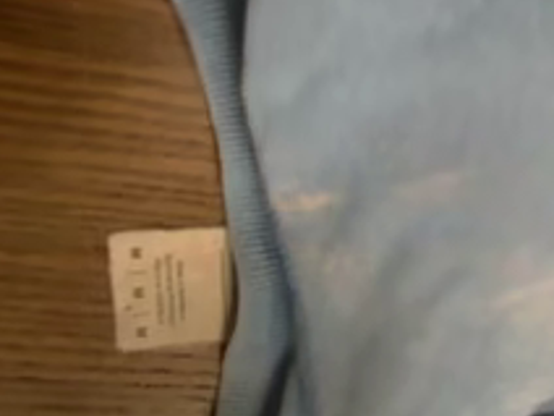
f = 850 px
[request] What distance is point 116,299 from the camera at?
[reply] 186 mm
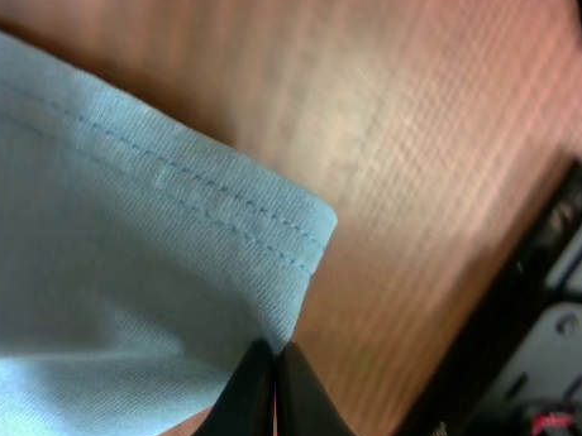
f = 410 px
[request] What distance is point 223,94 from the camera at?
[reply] 116 mm
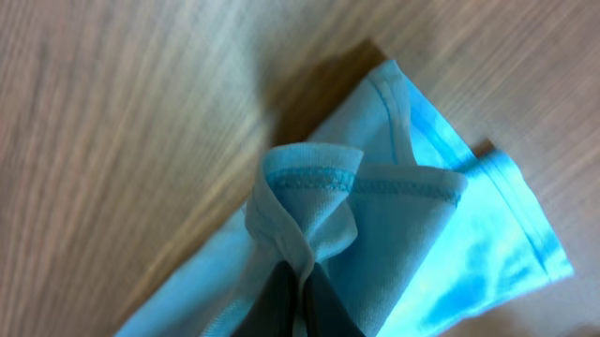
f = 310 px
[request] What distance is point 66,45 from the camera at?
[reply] 170 mm
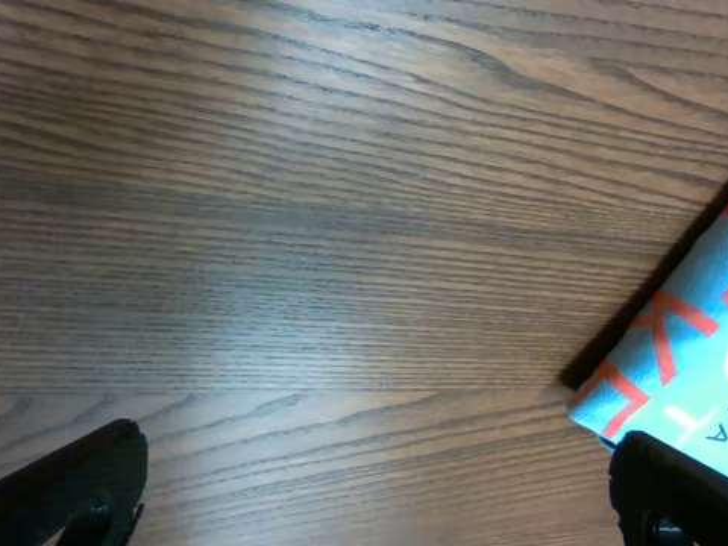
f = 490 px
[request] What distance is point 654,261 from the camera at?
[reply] 245 mm
